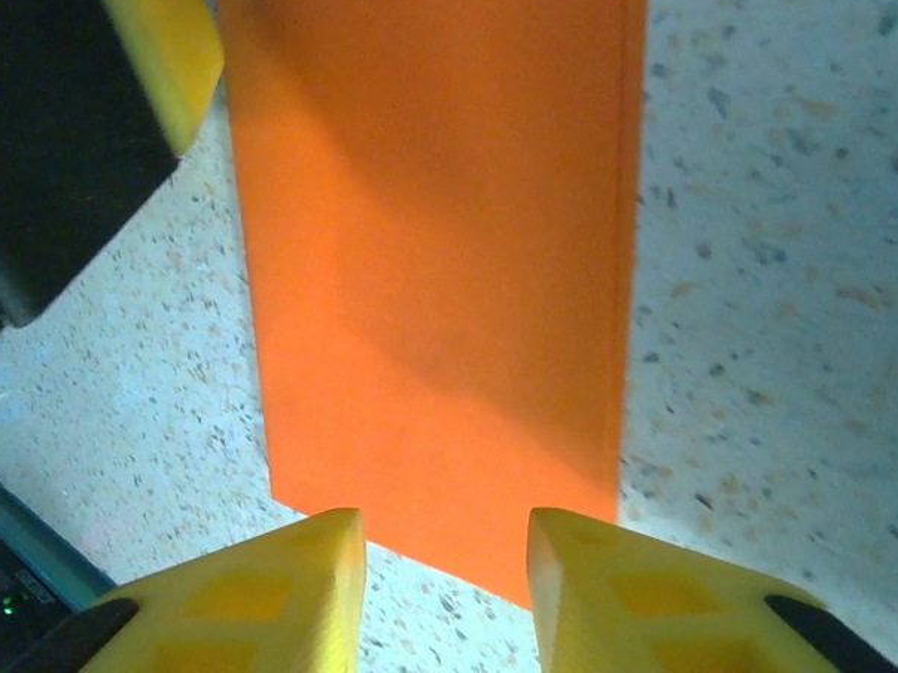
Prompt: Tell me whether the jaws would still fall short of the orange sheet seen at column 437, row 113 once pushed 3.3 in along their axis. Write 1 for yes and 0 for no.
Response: 0

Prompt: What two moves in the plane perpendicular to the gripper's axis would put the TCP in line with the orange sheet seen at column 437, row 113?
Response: left 0.1 in / up 2.3 in

